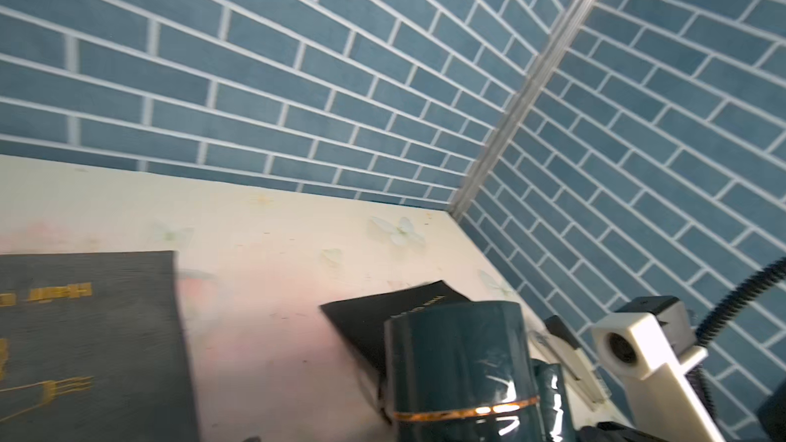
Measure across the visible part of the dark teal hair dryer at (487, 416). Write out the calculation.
Physical span ~ 5.8 cm
Edges: (395, 427), (538, 411)
Span in pixels = sqrt((538 - 395)**2 + (427 - 411)**2) = 144 px
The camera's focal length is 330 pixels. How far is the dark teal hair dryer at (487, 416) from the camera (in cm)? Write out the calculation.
Distance from the camera = focal length * physical span / span in pixels = 330 * 5.8 / 144 = 13.3 cm
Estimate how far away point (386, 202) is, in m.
0.76
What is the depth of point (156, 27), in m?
0.35
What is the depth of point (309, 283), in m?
0.42
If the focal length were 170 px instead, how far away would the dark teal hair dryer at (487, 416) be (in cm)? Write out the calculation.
Distance from the camera = focal length * physical span / span in pixels = 170 * 5.8 / 144 = 6.8 cm
